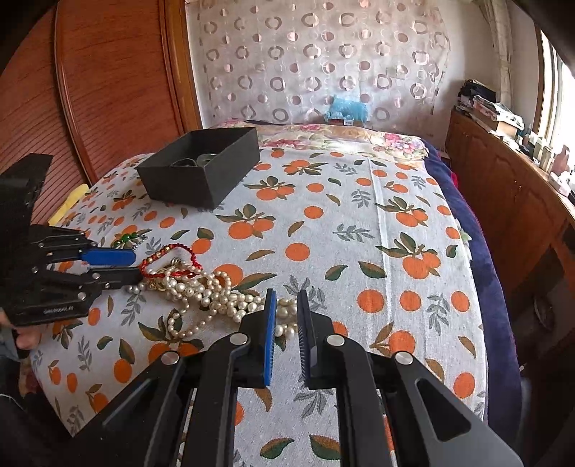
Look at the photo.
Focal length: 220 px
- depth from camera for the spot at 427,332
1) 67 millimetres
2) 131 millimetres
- 2
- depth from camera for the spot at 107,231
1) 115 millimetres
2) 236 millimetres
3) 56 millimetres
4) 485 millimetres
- 2
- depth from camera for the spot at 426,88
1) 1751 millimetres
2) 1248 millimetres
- 2
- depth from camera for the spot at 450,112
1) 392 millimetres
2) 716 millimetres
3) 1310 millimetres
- 3
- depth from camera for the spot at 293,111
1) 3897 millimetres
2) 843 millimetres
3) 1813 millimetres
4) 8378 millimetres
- 3
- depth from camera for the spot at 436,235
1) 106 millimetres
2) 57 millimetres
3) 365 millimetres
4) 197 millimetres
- 4
